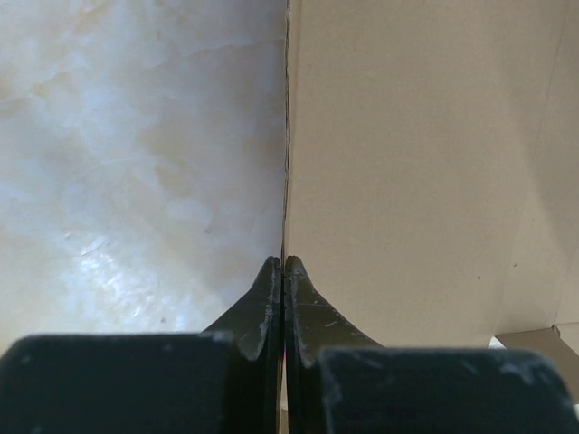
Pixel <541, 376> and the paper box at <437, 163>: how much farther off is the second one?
roughly 21.2 cm
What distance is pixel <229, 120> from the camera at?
roughly 21.2 cm
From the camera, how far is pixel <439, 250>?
roughly 26.3 cm
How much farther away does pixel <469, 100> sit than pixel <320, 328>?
roughly 15.3 cm
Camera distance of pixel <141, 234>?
roughly 22.0 cm
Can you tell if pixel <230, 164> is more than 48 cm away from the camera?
no
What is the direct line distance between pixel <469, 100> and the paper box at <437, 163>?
roughly 4.1 cm
